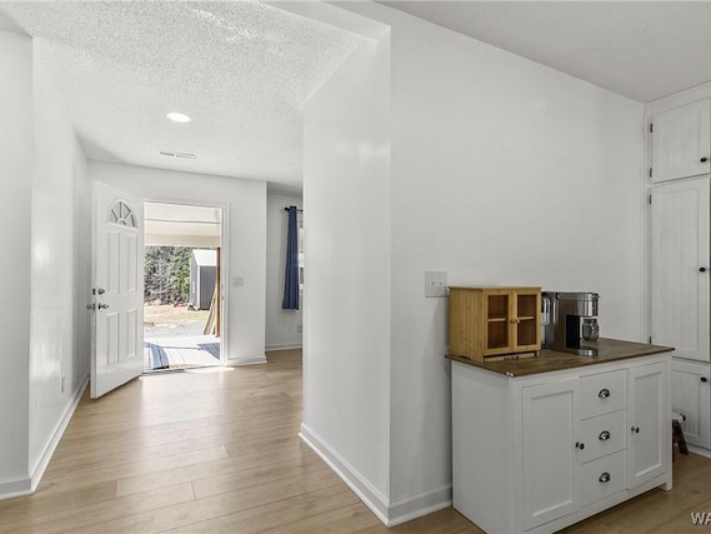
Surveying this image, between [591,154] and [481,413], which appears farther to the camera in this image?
[591,154]

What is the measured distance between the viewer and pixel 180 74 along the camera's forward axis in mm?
2613

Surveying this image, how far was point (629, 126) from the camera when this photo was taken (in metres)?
3.03

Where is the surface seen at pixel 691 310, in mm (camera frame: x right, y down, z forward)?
(2376, 310, 2874)

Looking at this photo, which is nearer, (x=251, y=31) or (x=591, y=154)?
(x=251, y=31)

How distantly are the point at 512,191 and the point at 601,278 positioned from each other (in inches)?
41.6

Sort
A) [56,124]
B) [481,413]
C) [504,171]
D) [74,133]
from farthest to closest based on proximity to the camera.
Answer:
[74,133]
[56,124]
[504,171]
[481,413]

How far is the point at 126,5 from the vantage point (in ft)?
6.42

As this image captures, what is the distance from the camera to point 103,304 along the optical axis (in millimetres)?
3809

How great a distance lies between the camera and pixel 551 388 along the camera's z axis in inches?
73.6

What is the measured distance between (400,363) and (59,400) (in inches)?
104

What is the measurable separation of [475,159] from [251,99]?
174 cm

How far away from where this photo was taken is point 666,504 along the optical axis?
2175 mm

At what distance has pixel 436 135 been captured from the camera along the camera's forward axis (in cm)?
215

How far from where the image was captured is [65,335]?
319 cm

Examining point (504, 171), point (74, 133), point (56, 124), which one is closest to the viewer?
point (504, 171)

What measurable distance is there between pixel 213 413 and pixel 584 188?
340 centimetres

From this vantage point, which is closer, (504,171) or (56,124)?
(504,171)

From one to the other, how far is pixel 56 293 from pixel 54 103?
1.33m

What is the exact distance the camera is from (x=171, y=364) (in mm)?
5313

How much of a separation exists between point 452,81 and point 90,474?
3.13 meters

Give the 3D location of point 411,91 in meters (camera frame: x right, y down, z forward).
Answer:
(0.29, -0.90, 2.07)

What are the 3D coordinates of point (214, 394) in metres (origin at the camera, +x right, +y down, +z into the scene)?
(-1.42, 1.28, 4.01)
